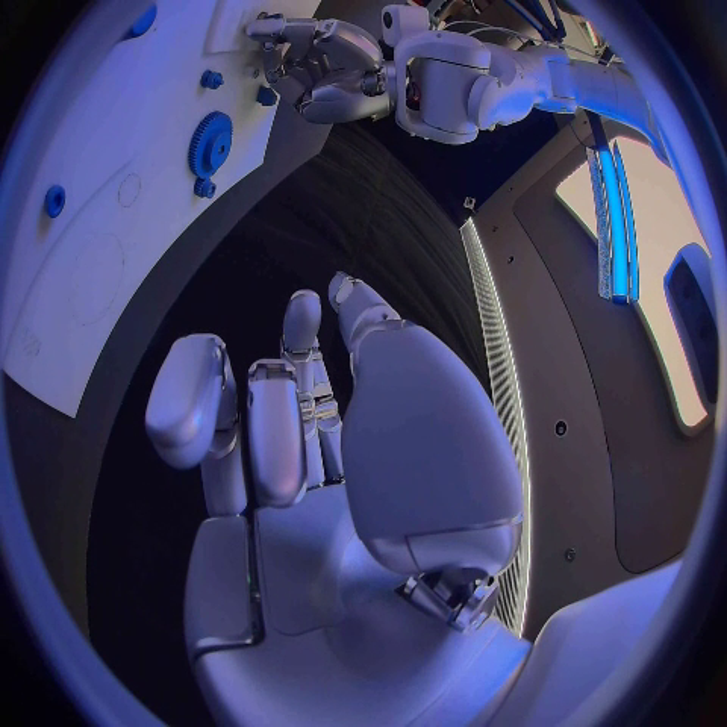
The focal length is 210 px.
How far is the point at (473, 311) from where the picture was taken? 162.6 cm
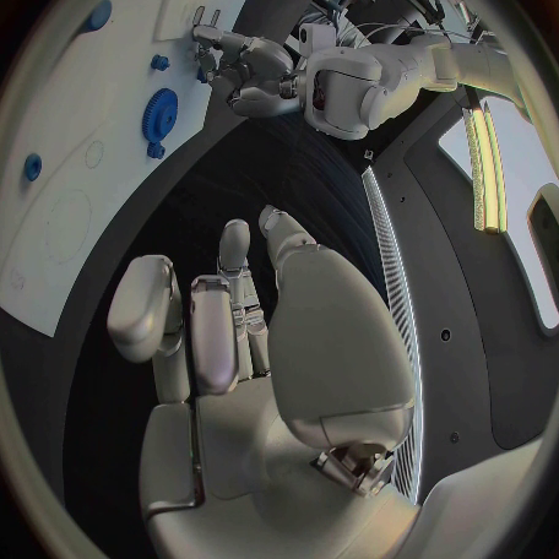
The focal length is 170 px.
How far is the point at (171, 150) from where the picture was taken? 21.7 cm
